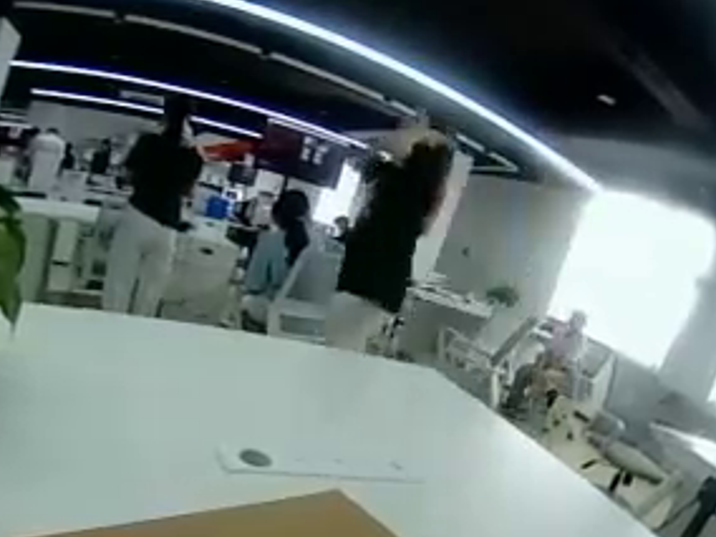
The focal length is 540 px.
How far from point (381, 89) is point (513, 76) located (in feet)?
4.691

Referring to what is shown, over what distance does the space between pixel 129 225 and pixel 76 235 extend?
77.5cm

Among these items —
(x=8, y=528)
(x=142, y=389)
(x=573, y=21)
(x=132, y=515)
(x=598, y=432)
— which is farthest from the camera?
(x=573, y=21)

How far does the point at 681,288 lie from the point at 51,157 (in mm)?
5804

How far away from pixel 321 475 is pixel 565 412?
3656 millimetres

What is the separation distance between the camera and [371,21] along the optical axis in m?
4.046

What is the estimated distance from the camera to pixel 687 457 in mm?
1859

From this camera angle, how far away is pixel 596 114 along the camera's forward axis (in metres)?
4.086

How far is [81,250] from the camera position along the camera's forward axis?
2.856m

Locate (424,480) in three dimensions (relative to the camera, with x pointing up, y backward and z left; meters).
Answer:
(-0.287, -0.680, -0.094)

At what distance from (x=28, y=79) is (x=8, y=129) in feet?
2.080

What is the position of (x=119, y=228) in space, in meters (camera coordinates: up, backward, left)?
(0.283, -2.616, 1.228)

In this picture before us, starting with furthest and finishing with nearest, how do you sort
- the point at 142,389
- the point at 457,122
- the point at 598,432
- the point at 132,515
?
the point at 457,122, the point at 598,432, the point at 142,389, the point at 132,515

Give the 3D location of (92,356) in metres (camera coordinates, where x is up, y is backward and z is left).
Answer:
(-0.114, -0.755, 0.417)

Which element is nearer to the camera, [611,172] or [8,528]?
[8,528]

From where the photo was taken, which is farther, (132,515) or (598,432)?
(598,432)

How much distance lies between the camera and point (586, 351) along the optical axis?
12.781 ft

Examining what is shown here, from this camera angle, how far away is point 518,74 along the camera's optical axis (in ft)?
13.494

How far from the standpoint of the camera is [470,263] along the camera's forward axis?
232.24 inches

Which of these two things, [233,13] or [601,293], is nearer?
[233,13]

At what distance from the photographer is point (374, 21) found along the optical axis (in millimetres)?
4040

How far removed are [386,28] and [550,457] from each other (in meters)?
3.951

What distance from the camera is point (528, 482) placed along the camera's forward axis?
2.603 ft
